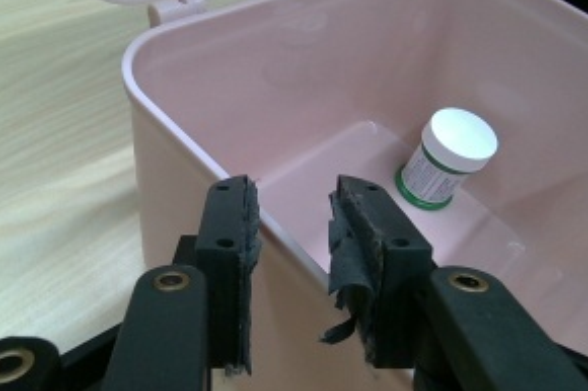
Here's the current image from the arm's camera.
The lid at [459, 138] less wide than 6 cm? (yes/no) yes
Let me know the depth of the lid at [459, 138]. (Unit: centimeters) 24.8 cm
